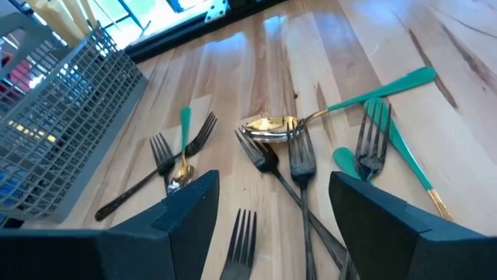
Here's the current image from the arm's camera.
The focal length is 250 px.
What's the approach-axis offset to the gold spoon at (267, 127) from the fingertips? About 16.8 cm
